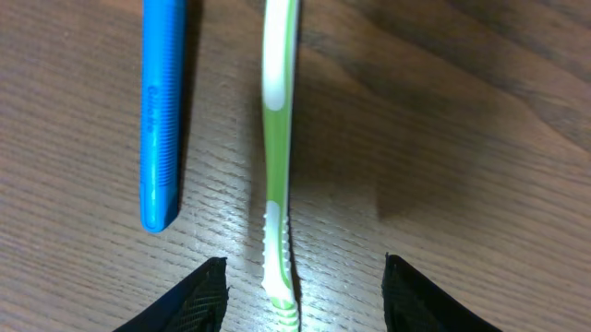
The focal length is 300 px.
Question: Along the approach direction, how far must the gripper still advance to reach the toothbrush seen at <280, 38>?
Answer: 3.2 centimetres

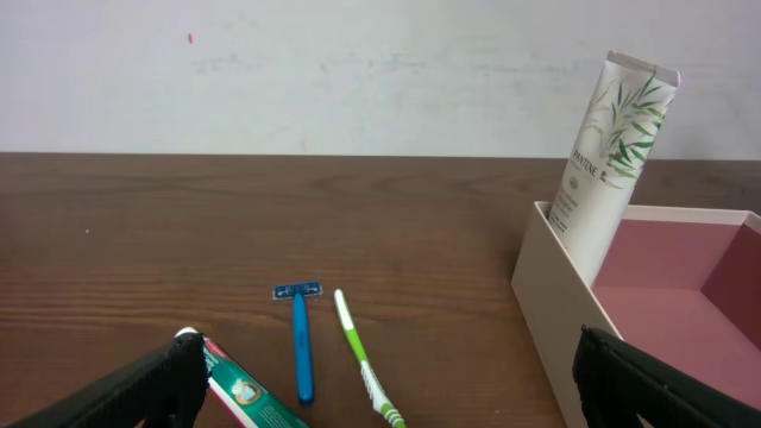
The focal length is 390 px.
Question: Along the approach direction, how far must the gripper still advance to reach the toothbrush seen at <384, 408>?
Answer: 9.7 centimetres

